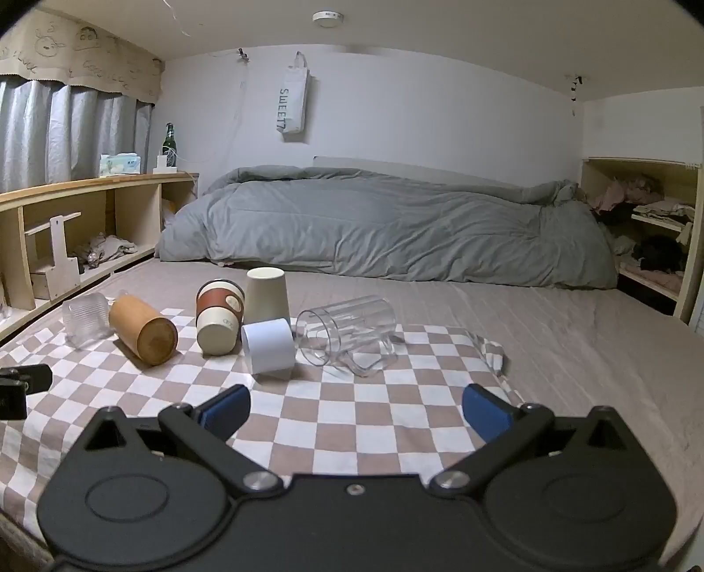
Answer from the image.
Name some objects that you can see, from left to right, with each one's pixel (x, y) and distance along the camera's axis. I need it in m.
1. clear plastic cup: [85, 317]; 0.380 m
2. tissue pack: [128, 163]; 0.913 m
3. brown cylindrical container: [149, 335]; 0.361 m
4. green glass bottle: [169, 149]; 1.204 m
5. beige cup with brown sleeve: [220, 303]; 0.436 m
6. white cylinder: [266, 293]; 0.441 m
7. white cylinder: [268, 346]; 0.374 m
8. white hanging bag: [292, 95]; 1.152 m
9. gray quilt: [348, 222]; 1.109 m
10. clear plastic pitcher: [355, 334]; 0.430 m
11. checkered cloth: [405, 416]; 0.340 m

